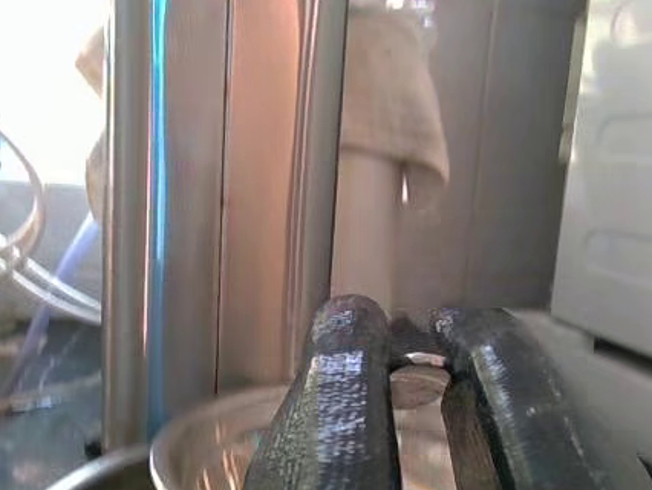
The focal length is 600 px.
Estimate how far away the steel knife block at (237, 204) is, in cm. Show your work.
Physical size: about 10.6 cm
Edge pixels: (107, 196), (332, 210)
Apparent size = sqrt((332 - 107)^2 + (210 - 196)^2) = 225 px
Distance from the camera = focal length * physical size / apparent size = 600 * 10.6 / 225 = 28.3 cm
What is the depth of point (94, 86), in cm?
42.0
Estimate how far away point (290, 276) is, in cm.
28.5
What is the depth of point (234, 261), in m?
0.276
